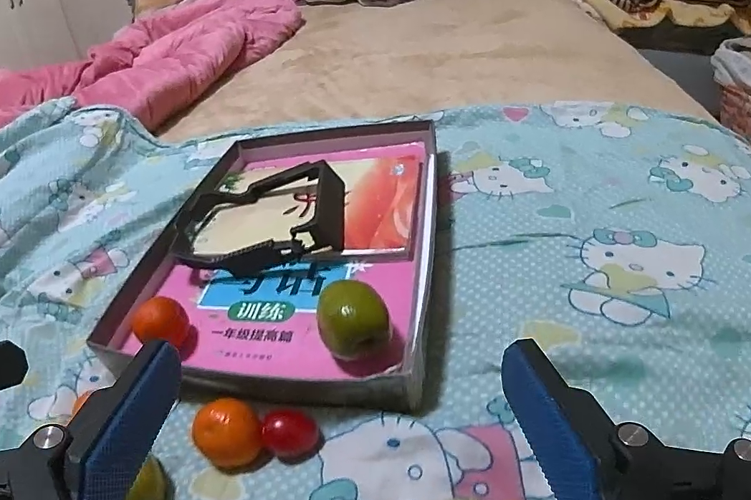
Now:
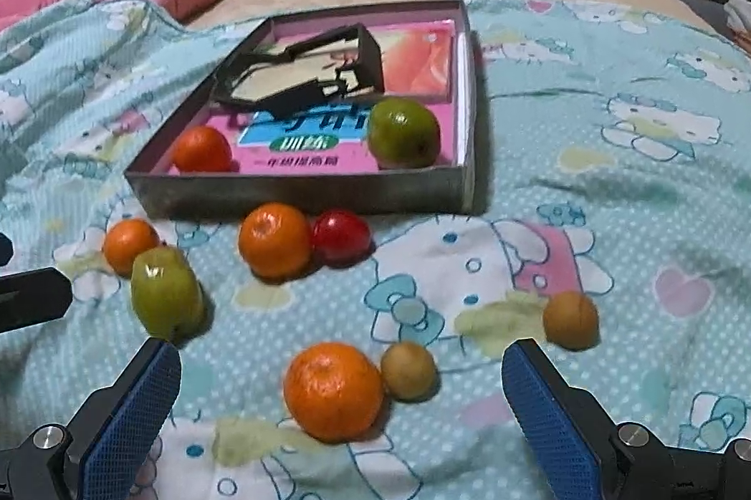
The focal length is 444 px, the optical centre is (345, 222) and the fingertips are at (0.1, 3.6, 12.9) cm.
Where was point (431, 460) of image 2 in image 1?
out of view
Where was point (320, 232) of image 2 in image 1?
[268, 433]
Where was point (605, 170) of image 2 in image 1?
[566, 351]
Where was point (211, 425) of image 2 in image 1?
out of view
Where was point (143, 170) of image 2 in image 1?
[103, 342]
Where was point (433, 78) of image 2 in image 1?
[395, 230]
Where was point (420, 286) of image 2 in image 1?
[361, 491]
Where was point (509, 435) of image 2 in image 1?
out of view
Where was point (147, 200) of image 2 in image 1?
[112, 368]
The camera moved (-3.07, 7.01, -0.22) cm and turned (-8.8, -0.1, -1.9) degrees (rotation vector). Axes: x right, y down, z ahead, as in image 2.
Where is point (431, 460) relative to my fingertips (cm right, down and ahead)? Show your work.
Match in image 1: out of view, so can't triangulate
Estimated depth ≈ 14.1 cm
Right of the camera ≈ 3.1 cm
Down from the camera ≈ 8.6 cm
From the fingertips = (right, down, depth) - fingertips = (3.1, 8.6, 14.1) - (0.1, 3.6, 12.9) = (3.0, 5.0, 1.2) cm
Between the fingers? no
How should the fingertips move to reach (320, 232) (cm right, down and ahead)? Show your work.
Match in image 1: (268, 433)
Lens distortion: too large to triangulate
Estimated depth ≈ 22.8 cm
Right of the camera = (x - centre x) · depth / focal length = (320 - 345) · 22.8 / 444 = -1.3 cm
Down from the camera = (y - centre y) · depth / focal length = (232 - 222) · 22.8 / 444 = 0.5 cm
From the fingertips = (right, down, depth) - fingertips = (-1.3, 0.5, 22.8) - (0.1, 3.6, 12.9) = (-1.4, -3.1, 9.9) cm
Between the fingers? no
